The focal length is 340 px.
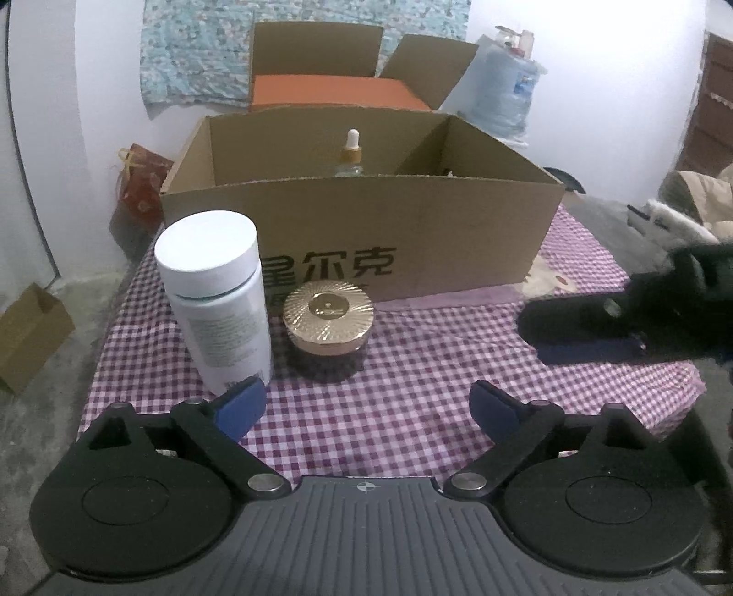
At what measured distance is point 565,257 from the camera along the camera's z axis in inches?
15.02

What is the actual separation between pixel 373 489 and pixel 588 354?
0.101 metres

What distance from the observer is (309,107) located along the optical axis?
1.126 ft

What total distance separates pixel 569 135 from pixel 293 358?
7.110 feet

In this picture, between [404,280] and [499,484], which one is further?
[404,280]

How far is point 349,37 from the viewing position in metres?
0.839

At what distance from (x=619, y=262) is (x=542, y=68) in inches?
40.57

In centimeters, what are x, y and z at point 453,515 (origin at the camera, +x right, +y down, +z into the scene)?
(1.5, 3.9, 5.3)

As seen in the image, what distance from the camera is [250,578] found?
3.6 cm

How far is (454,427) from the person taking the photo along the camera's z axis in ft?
0.680

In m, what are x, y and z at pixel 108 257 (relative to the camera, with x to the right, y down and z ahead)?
(-0.862, -0.149, 0.894)

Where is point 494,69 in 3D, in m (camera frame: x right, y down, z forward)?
(0.551, -1.017, 1.180)

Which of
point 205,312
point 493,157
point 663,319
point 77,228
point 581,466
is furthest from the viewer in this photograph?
point 77,228

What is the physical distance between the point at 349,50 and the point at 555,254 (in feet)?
3.056

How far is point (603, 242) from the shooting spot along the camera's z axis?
5.126 ft

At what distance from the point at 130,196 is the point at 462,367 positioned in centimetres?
101.7

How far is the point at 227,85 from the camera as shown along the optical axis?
1.114 m

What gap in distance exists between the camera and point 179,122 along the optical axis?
116.0 centimetres

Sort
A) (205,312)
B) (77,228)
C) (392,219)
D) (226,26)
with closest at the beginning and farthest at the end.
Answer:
(205,312), (392,219), (77,228), (226,26)

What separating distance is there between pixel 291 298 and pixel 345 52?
1027mm

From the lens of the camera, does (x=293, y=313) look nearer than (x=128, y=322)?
Yes

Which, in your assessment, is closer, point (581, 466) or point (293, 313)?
point (581, 466)

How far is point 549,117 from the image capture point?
1.540 metres
